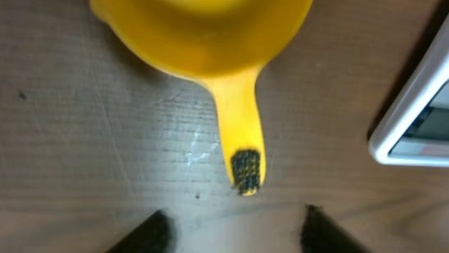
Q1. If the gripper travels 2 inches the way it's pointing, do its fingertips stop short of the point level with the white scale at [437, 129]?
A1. Yes.

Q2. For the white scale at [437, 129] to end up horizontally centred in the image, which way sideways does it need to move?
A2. left

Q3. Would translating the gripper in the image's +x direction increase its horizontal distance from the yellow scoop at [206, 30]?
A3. Yes.

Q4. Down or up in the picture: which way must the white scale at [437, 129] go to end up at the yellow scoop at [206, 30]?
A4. up

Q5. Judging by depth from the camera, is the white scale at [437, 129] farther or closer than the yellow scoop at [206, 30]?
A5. farther

